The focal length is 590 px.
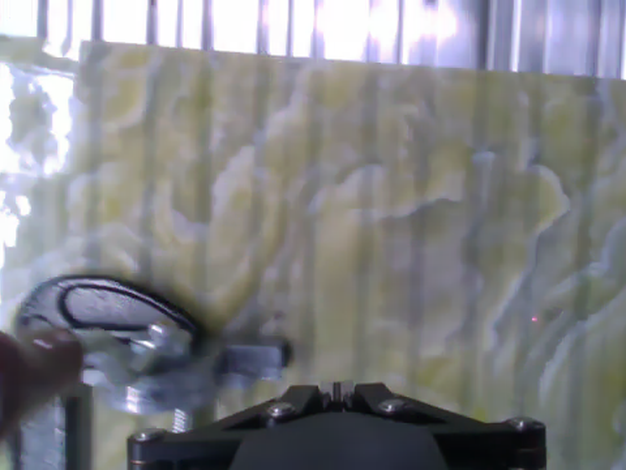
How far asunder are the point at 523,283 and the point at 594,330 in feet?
0.205

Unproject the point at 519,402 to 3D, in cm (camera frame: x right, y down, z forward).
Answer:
(15.4, 12.5, 43.2)

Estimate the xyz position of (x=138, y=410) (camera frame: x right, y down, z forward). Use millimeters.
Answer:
(-101, 103, 354)

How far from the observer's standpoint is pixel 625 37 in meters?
0.413

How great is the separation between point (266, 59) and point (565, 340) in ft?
0.984

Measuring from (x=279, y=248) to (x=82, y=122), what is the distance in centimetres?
16.9

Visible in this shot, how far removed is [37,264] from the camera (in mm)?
447

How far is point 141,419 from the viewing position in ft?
1.473

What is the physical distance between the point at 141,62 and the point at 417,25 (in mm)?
201

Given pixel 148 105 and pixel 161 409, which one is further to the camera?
pixel 148 105

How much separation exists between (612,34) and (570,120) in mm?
68

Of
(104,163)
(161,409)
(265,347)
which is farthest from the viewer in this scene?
(104,163)

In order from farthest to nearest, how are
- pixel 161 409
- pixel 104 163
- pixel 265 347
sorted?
pixel 104 163 > pixel 265 347 > pixel 161 409

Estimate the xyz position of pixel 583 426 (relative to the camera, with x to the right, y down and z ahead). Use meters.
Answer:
(0.201, 0.142, 0.430)

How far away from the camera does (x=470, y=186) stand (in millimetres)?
425

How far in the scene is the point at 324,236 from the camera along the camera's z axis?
434 millimetres

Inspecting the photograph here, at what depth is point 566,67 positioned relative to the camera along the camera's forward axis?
0.417 m

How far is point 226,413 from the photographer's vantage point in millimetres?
443

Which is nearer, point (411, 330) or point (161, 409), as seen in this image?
point (161, 409)

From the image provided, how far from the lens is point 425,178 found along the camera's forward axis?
16.79 inches

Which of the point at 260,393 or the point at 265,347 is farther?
the point at 260,393

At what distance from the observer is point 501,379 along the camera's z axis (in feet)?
1.417

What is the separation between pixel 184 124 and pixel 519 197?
0.821ft
